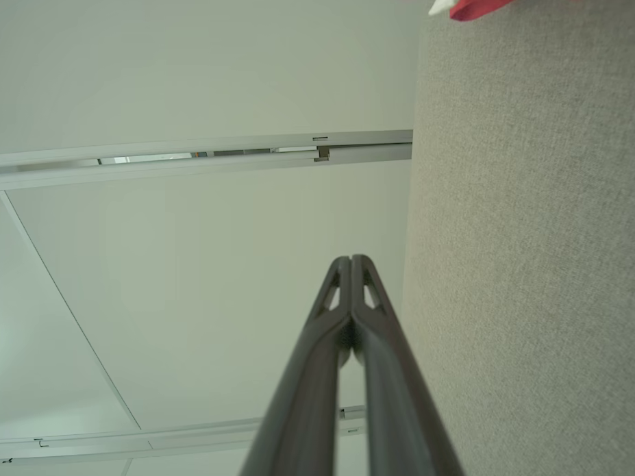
In three-dimensional space, how far apart are the surface at (136, 361) and the surface at (33, 190) (cm)? Roughly is fine.

62 cm

Estimate depth: the surface at (16, 326). Use cm. Roughly is fine.

107 cm

Which is the more distant of the surface at (9, 187) and the surface at (136, 361)?

the surface at (136, 361)

How far is the surface at (443, 222) from me, looking through this camera (cm)? Roughly is fine.

33 cm

